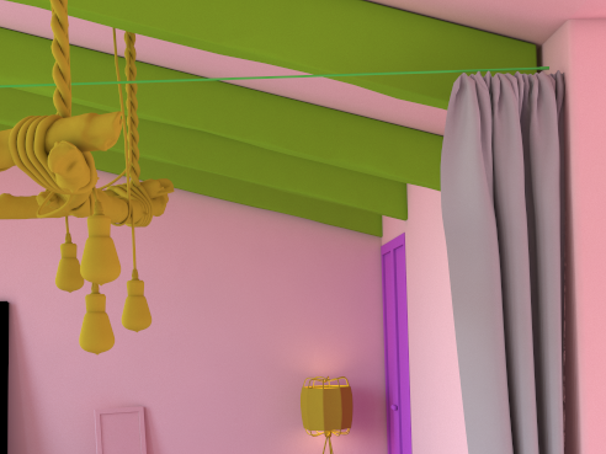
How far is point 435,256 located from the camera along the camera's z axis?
6346 millimetres

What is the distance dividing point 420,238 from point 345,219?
2385 millimetres

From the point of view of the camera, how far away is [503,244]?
3496 millimetres

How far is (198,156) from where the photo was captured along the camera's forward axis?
7.57 meters

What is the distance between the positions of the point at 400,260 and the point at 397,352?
2.54 feet

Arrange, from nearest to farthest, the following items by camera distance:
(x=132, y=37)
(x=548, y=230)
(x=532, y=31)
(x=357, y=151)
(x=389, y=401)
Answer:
(x=548, y=230) < (x=532, y=31) < (x=132, y=37) < (x=357, y=151) < (x=389, y=401)

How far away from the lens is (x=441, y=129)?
5636 millimetres

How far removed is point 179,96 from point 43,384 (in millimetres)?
4325

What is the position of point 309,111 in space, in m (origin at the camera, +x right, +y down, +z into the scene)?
(0.04, -0.60, 5.77)

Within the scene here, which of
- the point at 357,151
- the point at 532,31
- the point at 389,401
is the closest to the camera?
the point at 532,31

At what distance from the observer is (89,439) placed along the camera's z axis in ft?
30.3

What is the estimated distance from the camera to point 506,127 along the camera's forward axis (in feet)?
11.4

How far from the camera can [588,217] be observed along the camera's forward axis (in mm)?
3405

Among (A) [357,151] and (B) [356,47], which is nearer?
(B) [356,47]

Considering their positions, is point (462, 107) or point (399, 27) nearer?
point (462, 107)

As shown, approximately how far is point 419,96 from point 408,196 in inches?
148

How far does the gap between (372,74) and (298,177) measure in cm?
408

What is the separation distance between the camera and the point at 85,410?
9.25 metres

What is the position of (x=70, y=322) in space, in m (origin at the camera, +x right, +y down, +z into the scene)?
(-1.96, 0.82, 9.31)

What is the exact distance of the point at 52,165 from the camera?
8.07 feet

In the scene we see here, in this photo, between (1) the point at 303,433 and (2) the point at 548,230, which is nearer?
(2) the point at 548,230

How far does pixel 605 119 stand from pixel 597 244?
39 cm

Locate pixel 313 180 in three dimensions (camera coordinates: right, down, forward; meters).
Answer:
(0.07, -0.32, 7.58)
